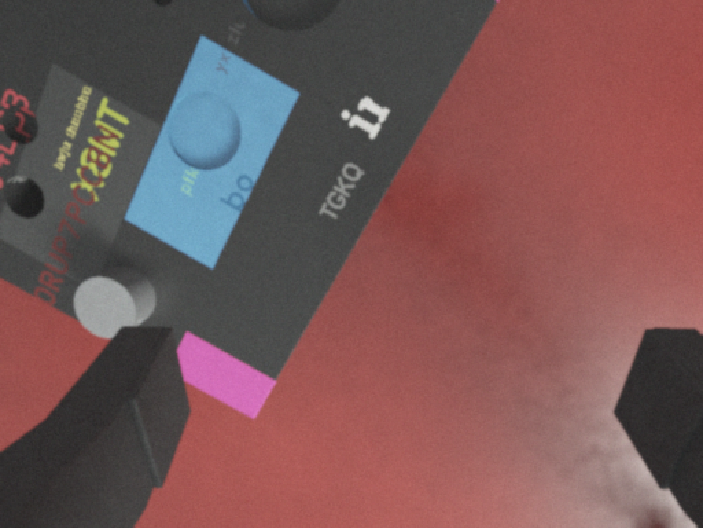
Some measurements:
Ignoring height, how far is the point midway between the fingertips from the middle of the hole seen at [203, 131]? 3.4 inches
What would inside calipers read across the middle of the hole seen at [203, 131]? 1.1 inches
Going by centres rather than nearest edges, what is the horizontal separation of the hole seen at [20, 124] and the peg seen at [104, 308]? 3.0 inches
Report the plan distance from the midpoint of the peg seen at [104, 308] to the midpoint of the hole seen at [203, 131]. 3.0 inches
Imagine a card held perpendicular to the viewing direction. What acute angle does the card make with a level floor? 16°
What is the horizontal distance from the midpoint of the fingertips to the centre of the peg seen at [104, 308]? 4.6 inches
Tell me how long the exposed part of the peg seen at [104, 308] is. 0.6 inches
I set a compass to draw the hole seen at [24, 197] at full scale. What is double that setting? 0.7 inches
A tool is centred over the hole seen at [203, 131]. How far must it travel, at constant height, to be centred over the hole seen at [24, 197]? 3.2 inches
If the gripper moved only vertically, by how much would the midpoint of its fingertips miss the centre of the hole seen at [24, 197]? 6.0 inches
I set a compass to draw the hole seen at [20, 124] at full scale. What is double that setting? 0.6 inches
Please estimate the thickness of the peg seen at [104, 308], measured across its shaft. 1.0 inches
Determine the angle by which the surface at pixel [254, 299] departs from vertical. 90°
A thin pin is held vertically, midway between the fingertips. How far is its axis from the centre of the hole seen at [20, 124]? 6.1 inches
